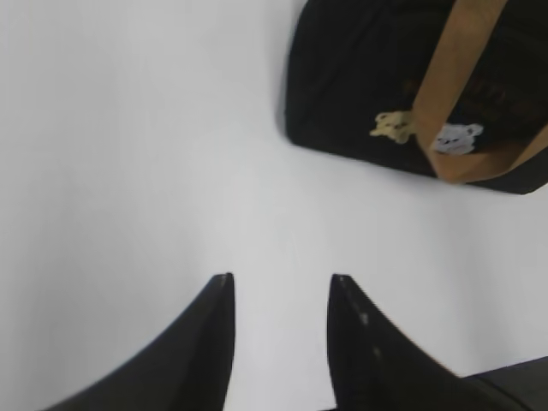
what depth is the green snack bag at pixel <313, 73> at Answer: I can't find the green snack bag in this picture.
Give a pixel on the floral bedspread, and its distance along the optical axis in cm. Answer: I don't see a floral bedspread.
Is the gap between the camera and the black bag at pixel <359, 77> smaller than 11 centimeters? Answer: no
